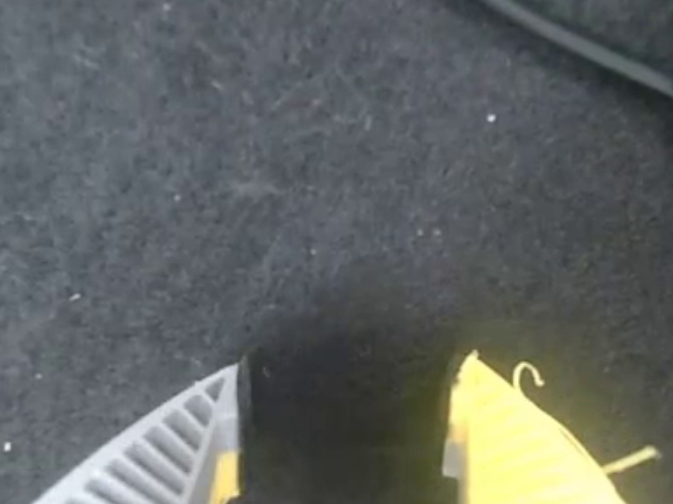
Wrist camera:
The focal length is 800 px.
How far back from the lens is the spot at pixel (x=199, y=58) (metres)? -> 0.108 metres.
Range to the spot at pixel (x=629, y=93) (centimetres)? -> Close to 11.4 centimetres.
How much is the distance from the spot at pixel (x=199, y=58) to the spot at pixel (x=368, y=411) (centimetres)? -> Roughly 5.9 centimetres in a straight line.
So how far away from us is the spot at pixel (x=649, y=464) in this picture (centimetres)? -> I'd estimate 13.2 centimetres.
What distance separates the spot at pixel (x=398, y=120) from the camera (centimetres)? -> Approximately 11.2 centimetres.
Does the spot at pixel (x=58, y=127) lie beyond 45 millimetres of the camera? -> Yes
